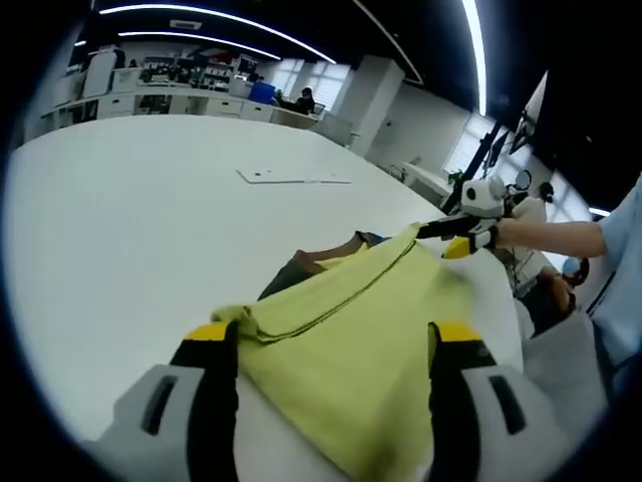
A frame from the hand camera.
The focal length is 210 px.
Tell me how far into the scene point x=247, y=193 sits, measured from the camera. Give it in centimeters. No need to be exact. Format: JSON
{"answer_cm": 30}

please estimate depth for point x=172, y=322
Give it in centimeters. No need to be exact. Format: JSON
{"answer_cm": 11}

How far away does point x=340, y=366 sit from the point where this was shot? Give it in centimeters. No need to be exact. Format: JSON
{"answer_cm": 14}

I want to know how far point x=246, y=260 is from the camera. Give it in centimeters. No need to be exact. Format: JSON
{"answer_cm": 19}

Point x=463, y=96 is how far from the camera? Give it in centimeters. No need to be exact. Format: JSON
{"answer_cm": 319}

Point x=340, y=366 to point x=246, y=260, how far? Give it in centimeters. No need to be exact. Format: JSON
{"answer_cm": 13}

Is point x=206, y=146 nearer than 30 centimetres to the camera or not? Format: JSON
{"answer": false}

